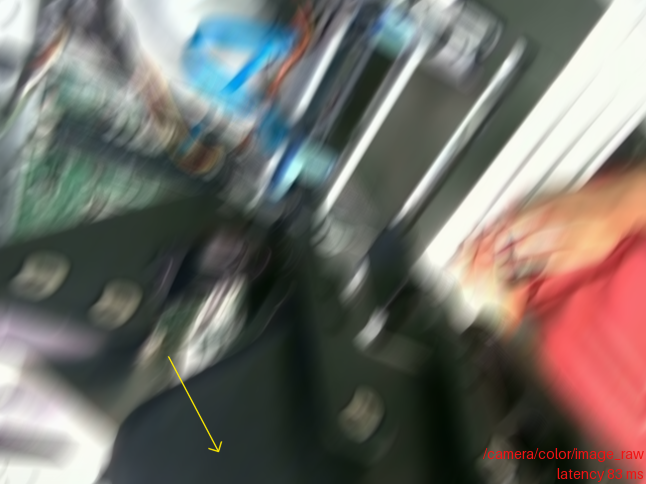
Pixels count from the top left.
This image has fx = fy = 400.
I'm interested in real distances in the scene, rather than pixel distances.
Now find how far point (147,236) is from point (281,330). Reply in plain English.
Around 0.035 m.
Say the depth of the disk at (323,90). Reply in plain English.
That's 0.208 m.
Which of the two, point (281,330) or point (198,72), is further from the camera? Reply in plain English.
point (198,72)
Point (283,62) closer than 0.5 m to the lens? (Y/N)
Y.
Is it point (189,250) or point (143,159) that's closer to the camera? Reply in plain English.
The closer one is point (189,250).
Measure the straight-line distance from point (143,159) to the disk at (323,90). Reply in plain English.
Around 0.183 m, point to point.
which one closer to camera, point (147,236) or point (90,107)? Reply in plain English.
Closer: point (147,236)
